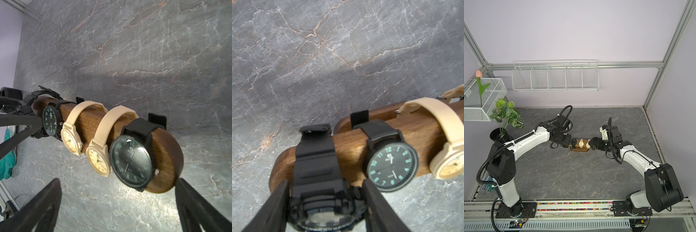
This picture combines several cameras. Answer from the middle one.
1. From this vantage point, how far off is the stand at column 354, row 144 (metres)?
It's about 0.098m away.
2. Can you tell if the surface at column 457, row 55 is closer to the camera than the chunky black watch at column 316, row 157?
no
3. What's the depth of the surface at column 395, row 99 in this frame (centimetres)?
The camera is 20.0cm from the surface at column 395, row 99.
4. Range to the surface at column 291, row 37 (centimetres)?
Roughly 15.8cm.
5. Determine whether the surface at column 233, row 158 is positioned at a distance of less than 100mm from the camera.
no
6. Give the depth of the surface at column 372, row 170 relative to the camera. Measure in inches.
It's about 3.8in away.
